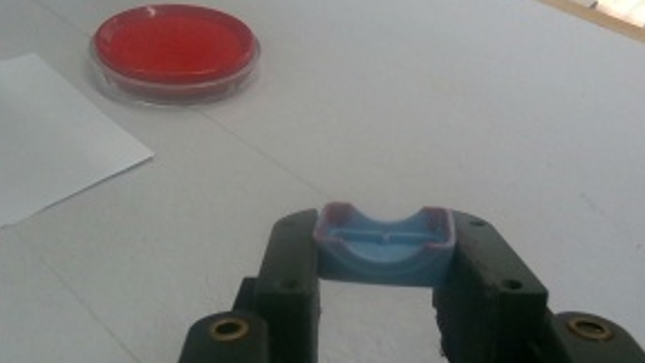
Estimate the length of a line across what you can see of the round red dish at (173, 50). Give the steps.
True size ≈ 7.4 cm
Opposite edges: (92, 52), (256, 52)
Size in pixels = 256 − 92 = 164 px
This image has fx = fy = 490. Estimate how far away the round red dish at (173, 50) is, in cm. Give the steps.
Depth = focal length × true size ÷ size in pixels = 490 × 7.4 ÷ 164 = 22.1 cm
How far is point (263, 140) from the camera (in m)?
0.213
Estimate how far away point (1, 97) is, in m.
0.211
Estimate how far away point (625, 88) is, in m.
0.294
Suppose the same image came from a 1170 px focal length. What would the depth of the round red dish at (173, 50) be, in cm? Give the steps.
Depth = focal length × true size ÷ size in pixels = 1170 × 7.4 ÷ 164 = 52.8 cm
